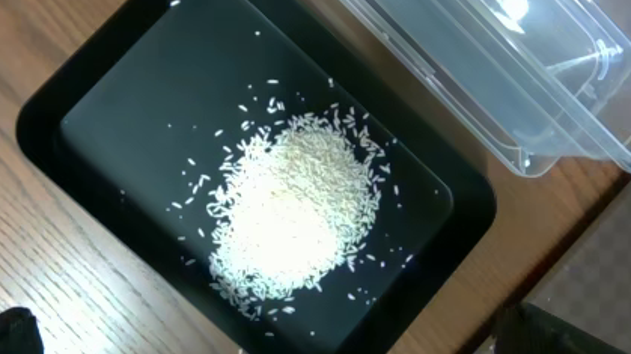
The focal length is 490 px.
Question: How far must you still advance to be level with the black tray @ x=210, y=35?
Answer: 28.1 cm.

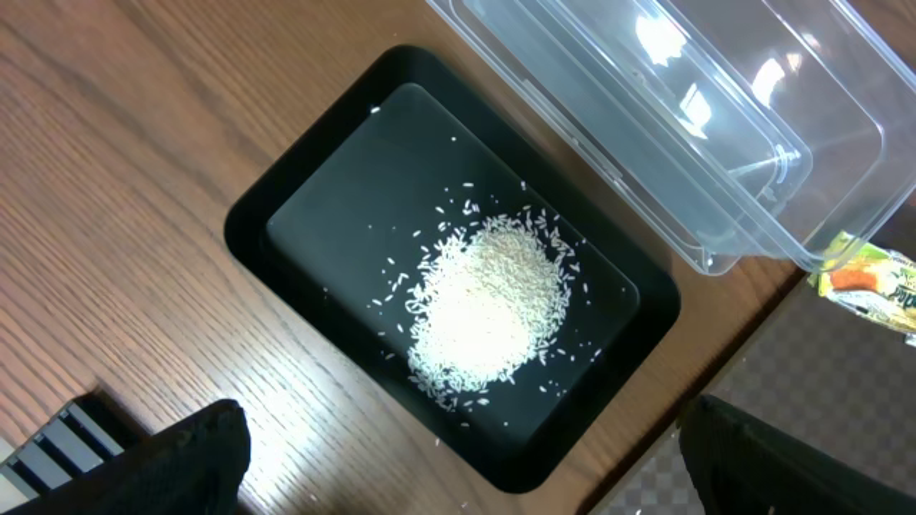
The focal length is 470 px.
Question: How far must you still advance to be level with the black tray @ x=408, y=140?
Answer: 28.1 cm.

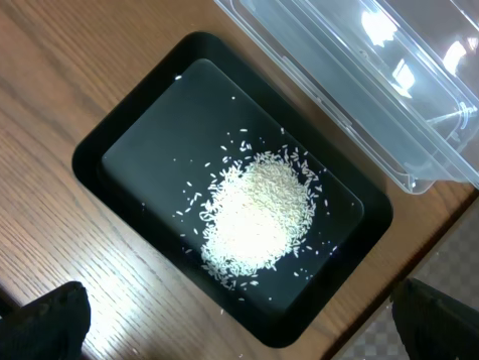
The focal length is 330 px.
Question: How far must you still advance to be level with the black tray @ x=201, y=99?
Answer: 28.1 cm.

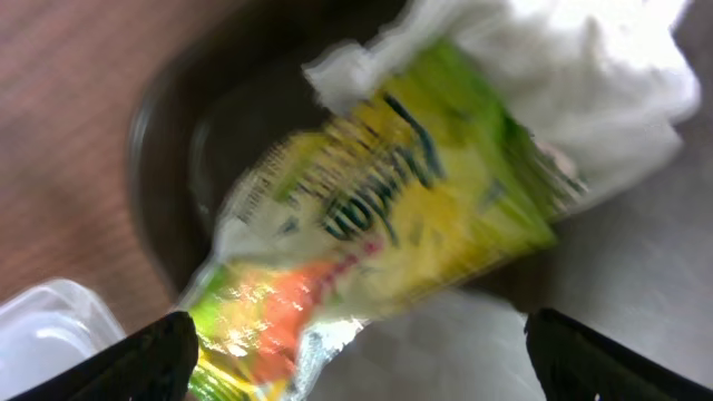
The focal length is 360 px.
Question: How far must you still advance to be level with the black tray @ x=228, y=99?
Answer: 5.1 cm.

